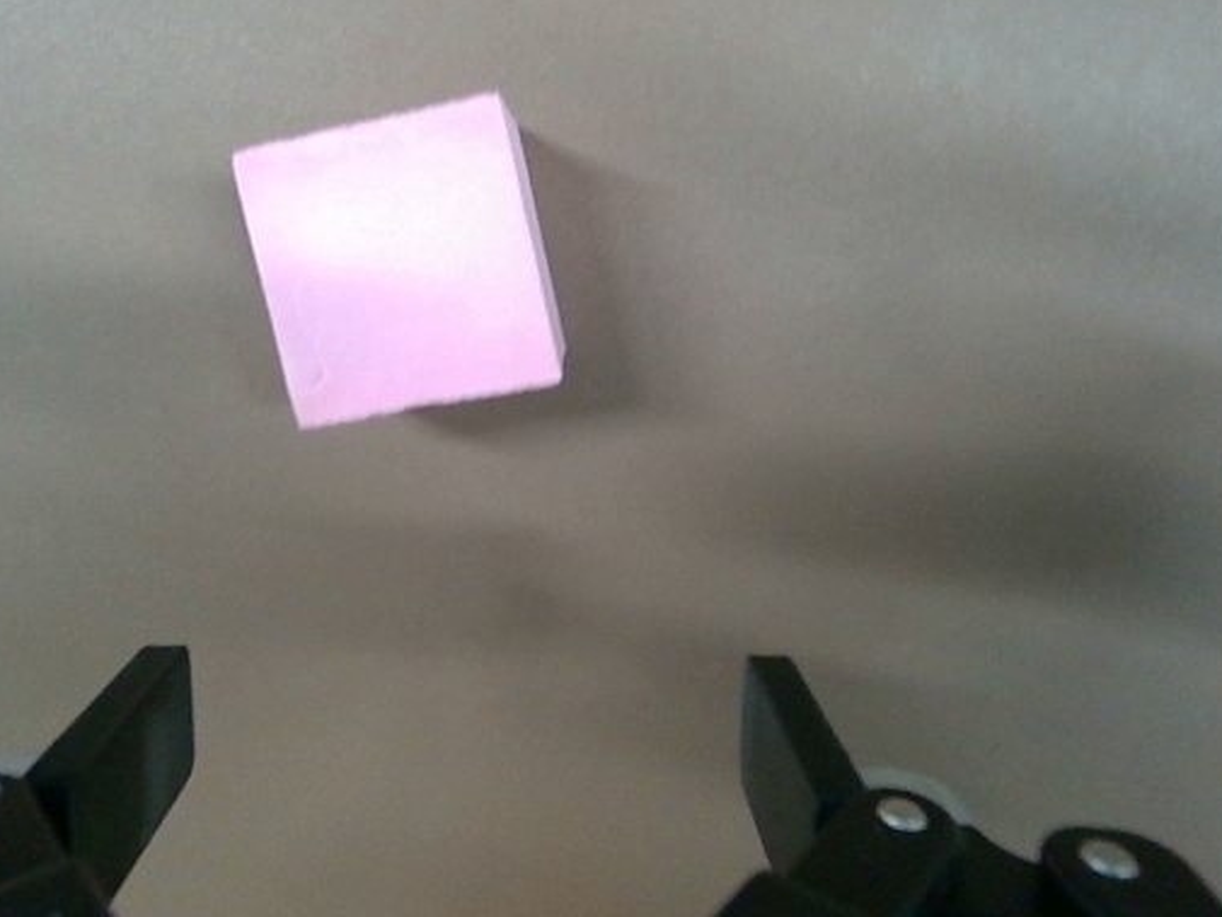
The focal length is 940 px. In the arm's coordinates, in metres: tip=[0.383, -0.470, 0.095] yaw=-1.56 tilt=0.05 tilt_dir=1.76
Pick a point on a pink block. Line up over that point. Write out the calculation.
Pink block: pixel (393, 226)
Where the gripper would land: (511, 530)
Offset right in the picture: about -0.018 m
Offset up in the picture: about 0.084 m
Picture right, in the arm's axes = (cos(yaw), sin(yaw)) = (cos(-1.56), sin(-1.56)) = (0.011, -1.000)
Picture up, in the arm's axes = (-sin(yaw), cos(yaw)) = (1.000, 0.011)
Move = offset right * picture right + offset up * picture up = -0.018 * (0.011, -1.000) + 0.084 * (1.000, 0.011) = (0.084, 0.019) m
New position = tip + move = (0.383, -0.470) + (0.084, 0.019) = (0.467, -0.451) m
Distance to move = sqrt(0.084^2 + 0.019^2) = 0.086 m
Lined up before the move (within 0.02 m)? 0.086 >= 0.02, so no
